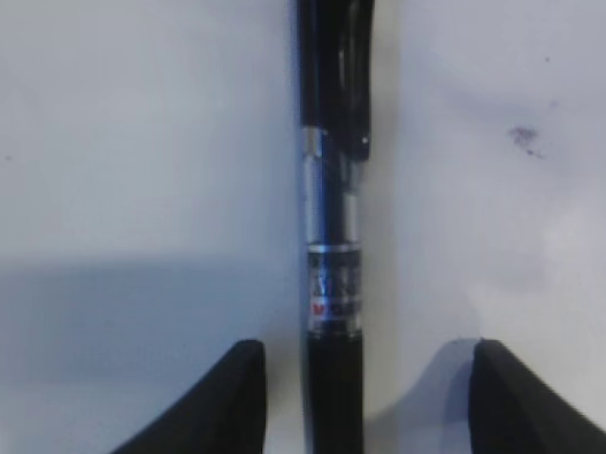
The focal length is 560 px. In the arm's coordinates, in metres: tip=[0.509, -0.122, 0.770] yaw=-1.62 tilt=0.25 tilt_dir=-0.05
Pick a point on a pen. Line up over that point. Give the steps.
Pen: pixel (334, 308)
Where the gripper would land: (367, 382)
Gap right in the image: about -0.007 m
Gap up in the image: about 0.018 m
Image right, in the arm's axes = (cos(yaw), sin(yaw)) = (cos(-1.62), sin(-1.62)) = (-0.049, -0.999)
Image up, in the arm's axes = (-sin(yaw), cos(yaw)) = (0.999, -0.049)
Move = gap right * image right + gap up * image up = -0.007 * (-0.049, -0.999) + 0.018 * (0.999, -0.049) = (0.018, 0.006) m
Goal = tip + move = (0.509, -0.122) + (0.018, 0.006) = (0.527, -0.116) m
Distance to move = sqrt(0.018^2 + 0.006^2) = 0.019 m
Lined up to begin with (within 0.02 m)? 0.019 < 0.02, so yes
